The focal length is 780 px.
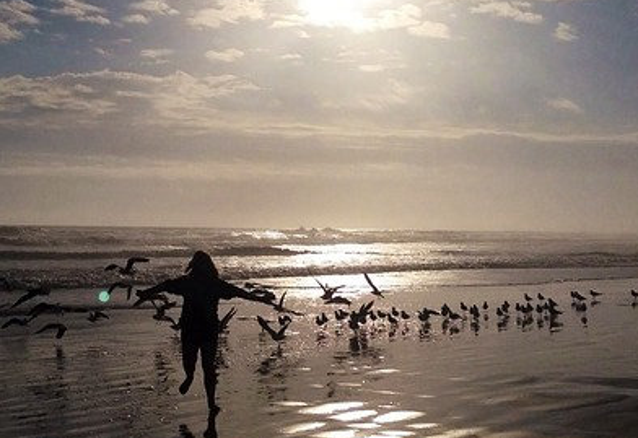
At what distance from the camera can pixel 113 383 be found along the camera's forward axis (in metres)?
13.4

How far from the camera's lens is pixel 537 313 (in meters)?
24.9

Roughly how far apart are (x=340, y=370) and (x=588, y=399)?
479 centimetres

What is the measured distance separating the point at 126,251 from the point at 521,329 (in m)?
47.8

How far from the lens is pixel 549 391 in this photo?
39.8ft

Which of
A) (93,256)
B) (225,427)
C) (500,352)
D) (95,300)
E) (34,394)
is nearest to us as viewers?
(225,427)

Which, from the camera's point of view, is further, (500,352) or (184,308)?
(500,352)

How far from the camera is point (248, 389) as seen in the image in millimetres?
12732

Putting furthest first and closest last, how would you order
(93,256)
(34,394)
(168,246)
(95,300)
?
(168,246)
(93,256)
(95,300)
(34,394)

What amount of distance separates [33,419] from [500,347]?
10519 mm

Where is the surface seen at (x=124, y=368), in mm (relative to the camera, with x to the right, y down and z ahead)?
(-3767, 2904, 15009)

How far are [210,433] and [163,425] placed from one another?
0.89 m

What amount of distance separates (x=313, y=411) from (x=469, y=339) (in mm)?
9078

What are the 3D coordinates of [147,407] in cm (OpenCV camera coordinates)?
(-251, 276, 1131)

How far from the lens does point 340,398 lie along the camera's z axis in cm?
1189

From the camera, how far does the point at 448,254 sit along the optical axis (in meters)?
73.6

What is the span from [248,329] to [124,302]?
31.1 ft

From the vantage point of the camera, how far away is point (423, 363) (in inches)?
604

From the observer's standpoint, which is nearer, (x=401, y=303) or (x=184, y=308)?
(x=184, y=308)

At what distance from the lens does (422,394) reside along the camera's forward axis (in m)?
12.1

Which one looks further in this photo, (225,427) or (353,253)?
(353,253)

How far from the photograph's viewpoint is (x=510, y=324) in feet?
73.0

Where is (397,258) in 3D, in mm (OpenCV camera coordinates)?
(6954, 3467, 68632)
